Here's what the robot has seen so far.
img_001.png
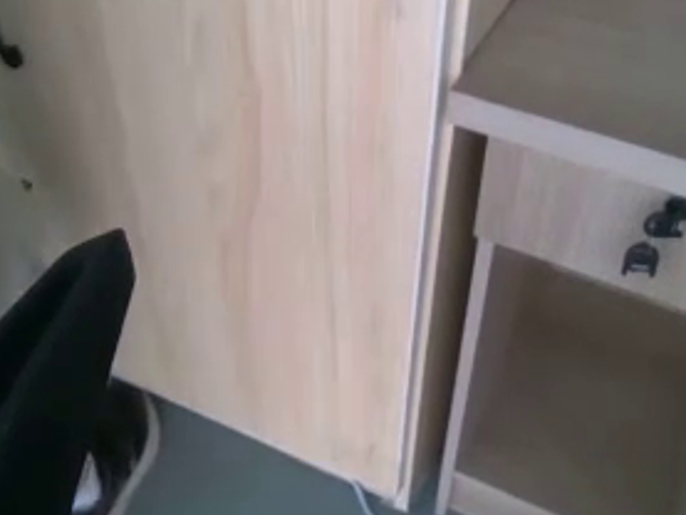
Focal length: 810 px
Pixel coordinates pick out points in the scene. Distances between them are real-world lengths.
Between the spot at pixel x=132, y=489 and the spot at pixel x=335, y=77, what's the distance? Roughly 675 millimetres in a straight line.
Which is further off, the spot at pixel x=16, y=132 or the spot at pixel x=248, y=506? I think the spot at pixel x=248, y=506.
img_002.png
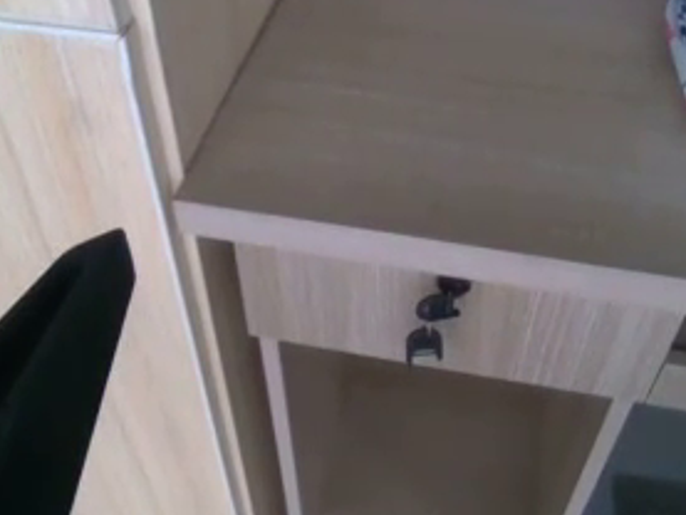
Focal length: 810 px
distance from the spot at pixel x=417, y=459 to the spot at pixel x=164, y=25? Around 654 millimetres, point to point.
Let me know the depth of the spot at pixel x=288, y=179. I'd estimate 487 millimetres.
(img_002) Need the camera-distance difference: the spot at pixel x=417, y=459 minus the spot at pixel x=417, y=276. 459 millimetres farther.
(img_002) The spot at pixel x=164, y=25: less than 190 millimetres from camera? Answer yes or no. No
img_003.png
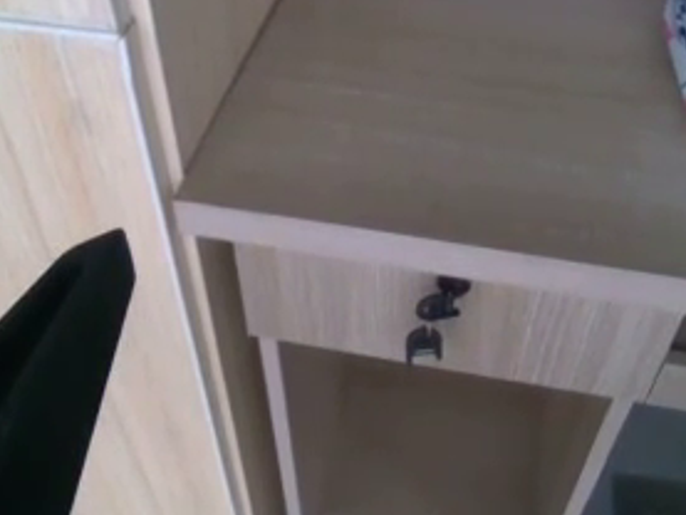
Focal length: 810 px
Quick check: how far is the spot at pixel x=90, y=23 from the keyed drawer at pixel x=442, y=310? Around 249 millimetres, point to point.
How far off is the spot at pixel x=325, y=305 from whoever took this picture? Maybe 533 millimetres.
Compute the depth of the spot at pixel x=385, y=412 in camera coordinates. It's about 985 millimetres away.
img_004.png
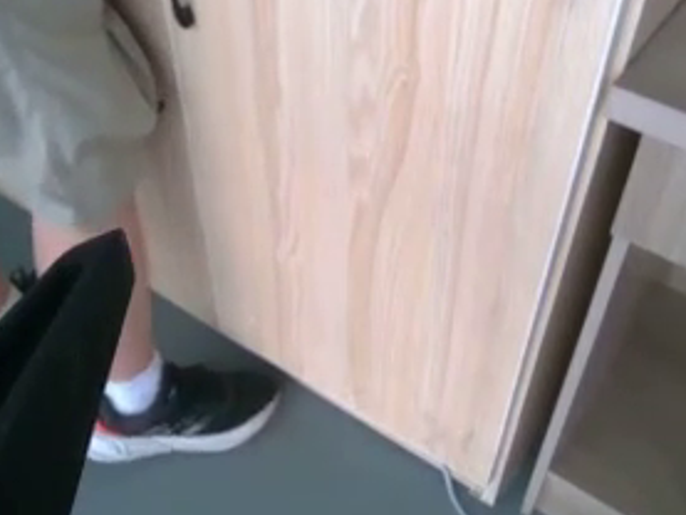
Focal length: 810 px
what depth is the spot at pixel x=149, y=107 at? I'd estimate 807 millimetres.
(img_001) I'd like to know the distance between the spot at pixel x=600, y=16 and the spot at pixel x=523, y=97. Approximately 122 millimetres.
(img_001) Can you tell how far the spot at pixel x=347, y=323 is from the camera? The spot at pixel x=347, y=323 sits about 766 millimetres away.
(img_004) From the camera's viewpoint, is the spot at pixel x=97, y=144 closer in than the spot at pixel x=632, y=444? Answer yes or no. Yes
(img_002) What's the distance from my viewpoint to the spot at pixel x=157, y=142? 462 millimetres from the camera.
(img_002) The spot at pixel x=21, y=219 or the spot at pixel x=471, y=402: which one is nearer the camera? The spot at pixel x=21, y=219, by the look of it.
